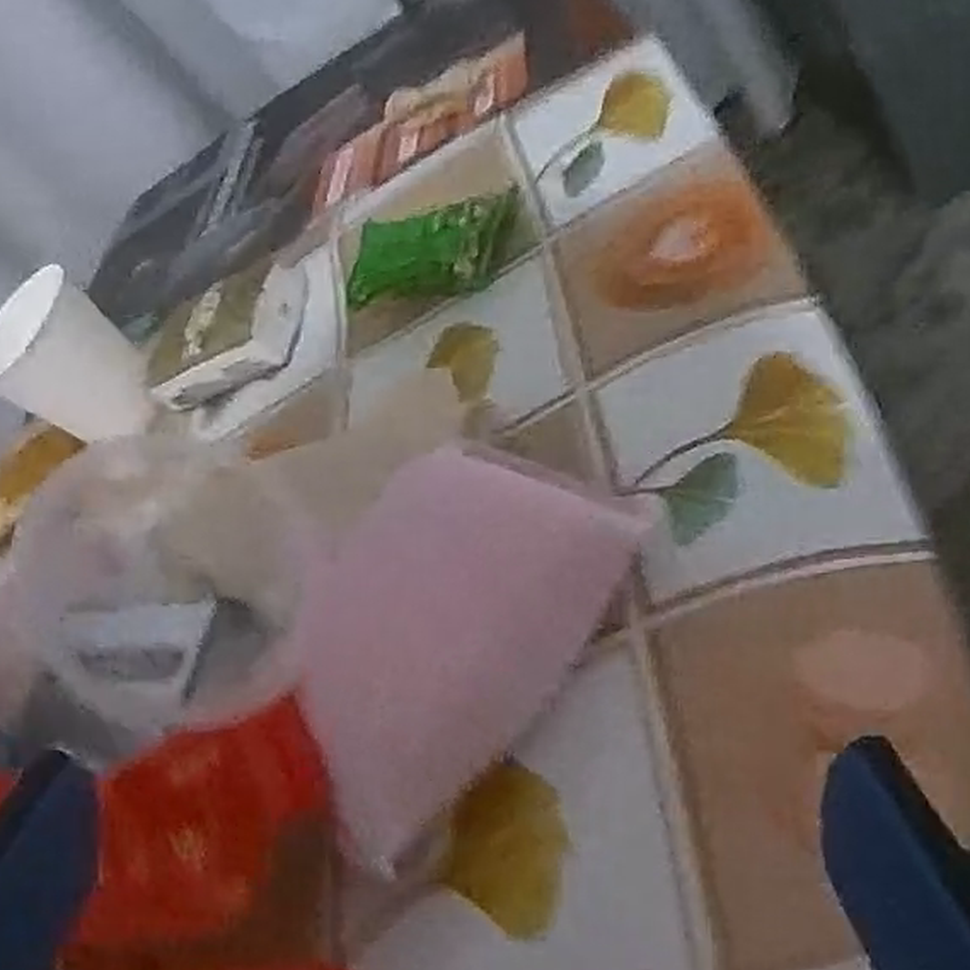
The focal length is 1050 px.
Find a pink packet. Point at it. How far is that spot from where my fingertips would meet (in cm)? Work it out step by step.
Where the fingertips would meet: at (463, 777), depth: about 12.9 cm
Pink packet: at (464, 626), depth: about 25.8 cm
Forward = object depth - fingertip depth = 25.8 - 12.9 = 12.9 cm
Right of the fingertips: about 0.1 cm
Down from the fingertips: about -0.2 cm
Straight-line distance = sqrt(forward^2 + right^2 + down^2) = sqrt(12.9^2 + 0.1^2 + (-0.2)^2) = 12.9 cm
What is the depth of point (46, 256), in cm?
121.5
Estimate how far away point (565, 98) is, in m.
0.453
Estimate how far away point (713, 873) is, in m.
0.206
